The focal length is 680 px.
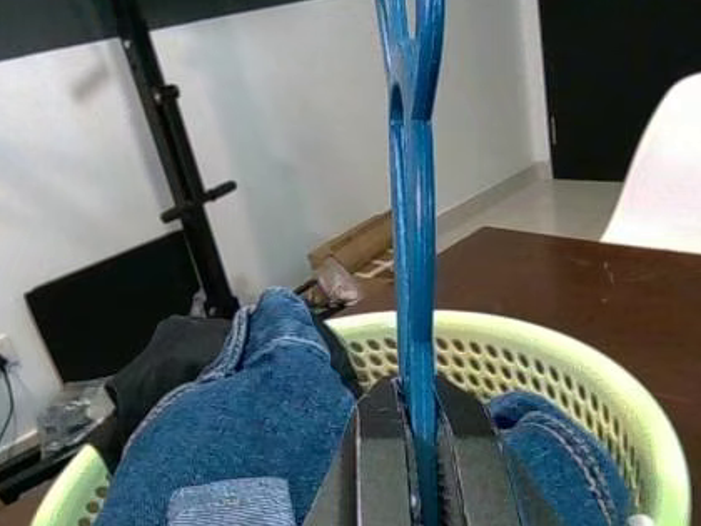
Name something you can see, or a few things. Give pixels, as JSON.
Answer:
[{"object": "blue bar", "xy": [409, 161]}]

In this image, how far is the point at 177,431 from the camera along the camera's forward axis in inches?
9.44

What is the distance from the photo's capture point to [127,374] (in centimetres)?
36.8

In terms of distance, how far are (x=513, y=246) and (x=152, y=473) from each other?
0.607m

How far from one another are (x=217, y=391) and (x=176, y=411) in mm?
17

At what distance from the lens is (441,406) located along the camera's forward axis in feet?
0.309

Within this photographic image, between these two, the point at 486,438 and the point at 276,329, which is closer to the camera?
the point at 486,438

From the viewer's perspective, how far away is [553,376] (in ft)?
1.187

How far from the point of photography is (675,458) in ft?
0.892

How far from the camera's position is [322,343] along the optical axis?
1.009 feet

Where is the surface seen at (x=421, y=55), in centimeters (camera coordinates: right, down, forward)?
(1.0, -2.8, 9.4)

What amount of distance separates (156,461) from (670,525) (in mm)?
187

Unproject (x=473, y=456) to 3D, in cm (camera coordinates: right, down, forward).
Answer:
(1.5, 2.4, 8.3)

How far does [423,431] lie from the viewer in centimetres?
9.3

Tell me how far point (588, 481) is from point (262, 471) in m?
0.110

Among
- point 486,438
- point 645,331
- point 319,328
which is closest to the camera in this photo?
point 486,438

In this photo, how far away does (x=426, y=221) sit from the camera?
0.316 ft

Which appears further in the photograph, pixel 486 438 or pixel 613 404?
pixel 613 404
